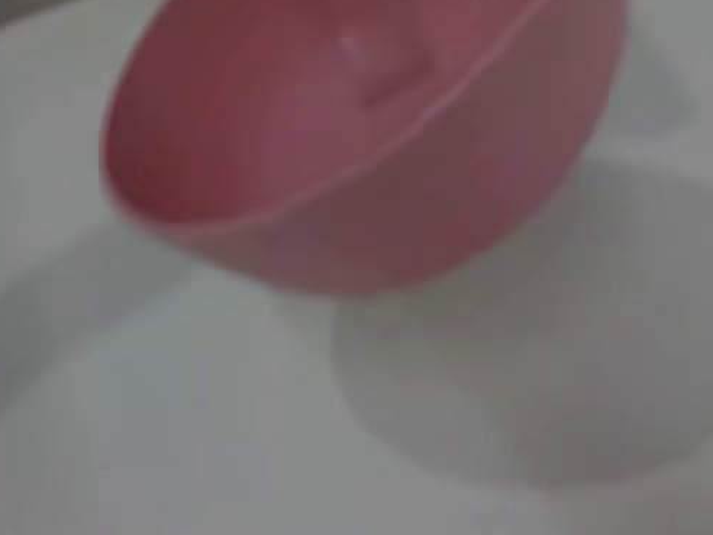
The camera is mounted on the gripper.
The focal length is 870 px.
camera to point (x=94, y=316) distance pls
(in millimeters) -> 338 millimeters
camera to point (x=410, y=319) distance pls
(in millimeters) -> 299 millimeters
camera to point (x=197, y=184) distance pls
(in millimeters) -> 266 millimeters
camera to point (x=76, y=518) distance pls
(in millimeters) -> 275 millimeters
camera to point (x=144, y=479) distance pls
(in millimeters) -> 279 millimeters
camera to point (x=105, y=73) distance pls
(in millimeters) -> 470 millimeters
